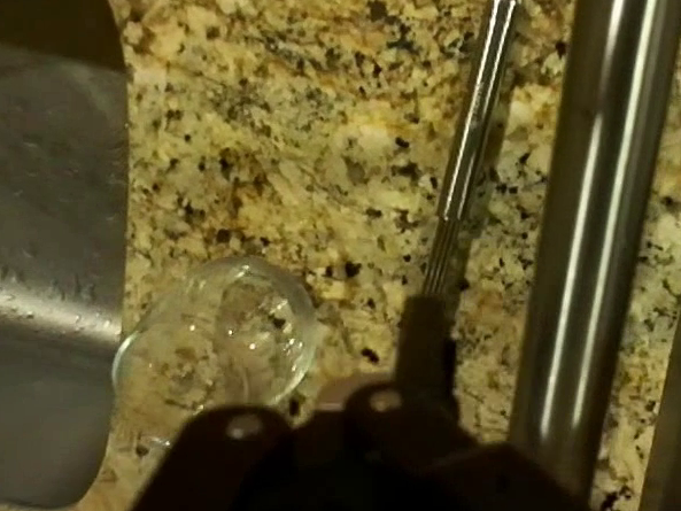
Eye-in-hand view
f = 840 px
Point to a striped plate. I can't tell, because I don't see any striped plate.
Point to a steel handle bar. 609,164
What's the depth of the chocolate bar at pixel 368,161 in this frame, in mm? This photo doesn't show any chocolate bar.
